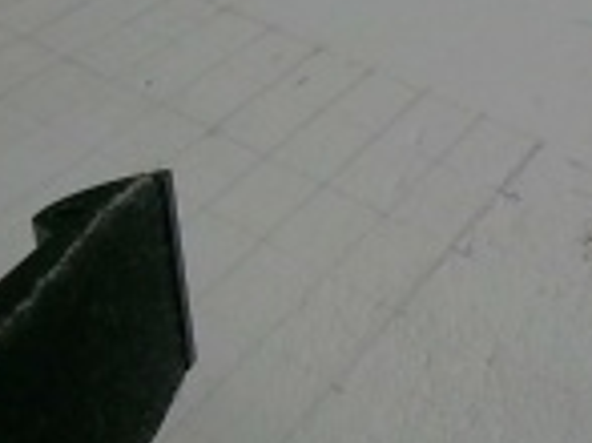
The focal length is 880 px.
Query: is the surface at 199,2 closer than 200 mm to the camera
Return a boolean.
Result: False
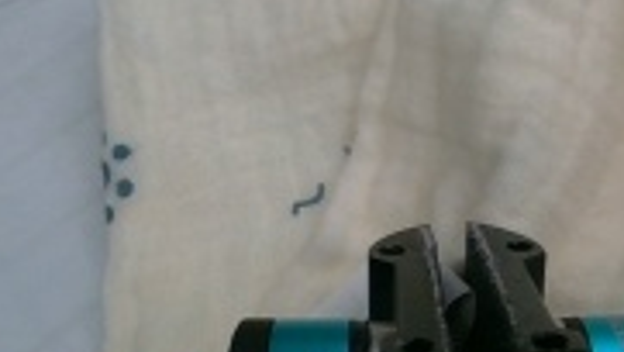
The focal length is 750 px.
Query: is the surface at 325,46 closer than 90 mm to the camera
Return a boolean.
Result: False
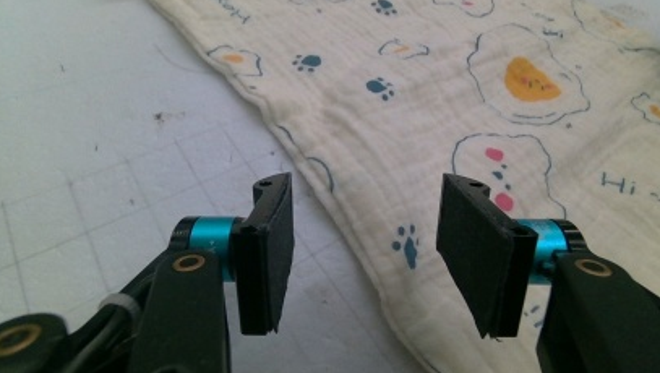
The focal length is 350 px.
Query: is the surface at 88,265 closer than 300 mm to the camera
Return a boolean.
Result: True
